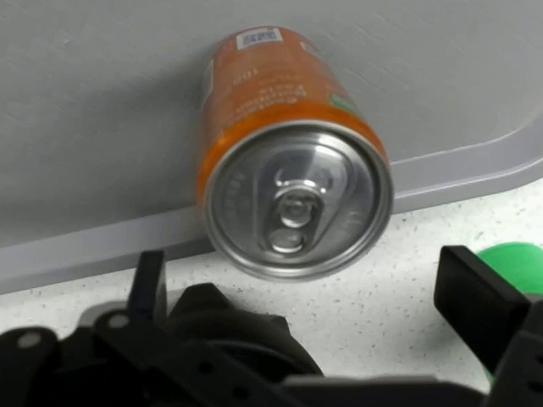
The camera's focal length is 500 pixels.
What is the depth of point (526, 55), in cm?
22.3
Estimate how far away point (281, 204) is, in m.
0.14
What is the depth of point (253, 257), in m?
0.15
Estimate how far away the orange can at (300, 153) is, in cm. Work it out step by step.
Real size: about 5.1 cm
Opposite edges: (203, 148), (387, 159)
Size in the image = sqrt((387 - 203)^2 + (159 - 148)^2) = 184 px
Depth = focal length * real size / size in the image = 500 * 5.1 / 184 = 13.9 cm
